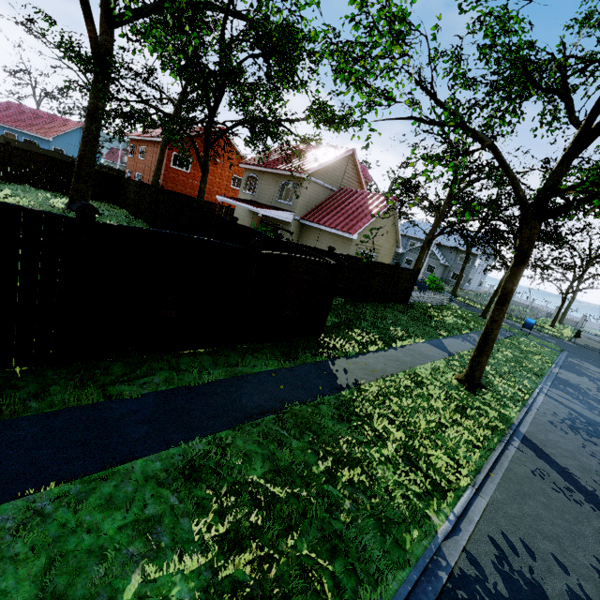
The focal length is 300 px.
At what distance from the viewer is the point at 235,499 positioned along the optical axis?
366cm

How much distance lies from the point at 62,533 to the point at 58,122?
55.9 metres

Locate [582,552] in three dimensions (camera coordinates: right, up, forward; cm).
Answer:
(430, -385, 457)

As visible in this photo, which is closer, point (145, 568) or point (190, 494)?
point (145, 568)

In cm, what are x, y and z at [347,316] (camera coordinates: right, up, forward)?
(193, -67, 1226)

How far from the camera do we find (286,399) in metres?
5.86

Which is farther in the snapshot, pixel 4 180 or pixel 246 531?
pixel 4 180

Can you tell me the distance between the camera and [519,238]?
331 inches

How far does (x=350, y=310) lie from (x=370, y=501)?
9.54m

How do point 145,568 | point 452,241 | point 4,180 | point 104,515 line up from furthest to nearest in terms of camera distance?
1. point 452,241
2. point 4,180
3. point 104,515
4. point 145,568

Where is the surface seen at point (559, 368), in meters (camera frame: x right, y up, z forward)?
(14.15, -3.76, 16.38)

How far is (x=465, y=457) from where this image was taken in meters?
5.94

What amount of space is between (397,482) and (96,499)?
13.6 ft

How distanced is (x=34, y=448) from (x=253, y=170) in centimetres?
2601

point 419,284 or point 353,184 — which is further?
point 419,284

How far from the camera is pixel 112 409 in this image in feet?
14.3

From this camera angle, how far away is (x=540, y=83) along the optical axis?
8617 millimetres

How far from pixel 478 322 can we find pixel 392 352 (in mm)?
15288

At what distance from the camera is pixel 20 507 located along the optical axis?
2840 mm

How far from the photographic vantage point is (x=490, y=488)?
5.38m

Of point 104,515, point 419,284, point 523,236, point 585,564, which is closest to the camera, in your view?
point 104,515

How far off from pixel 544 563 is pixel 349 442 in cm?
300

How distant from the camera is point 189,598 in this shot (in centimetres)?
267
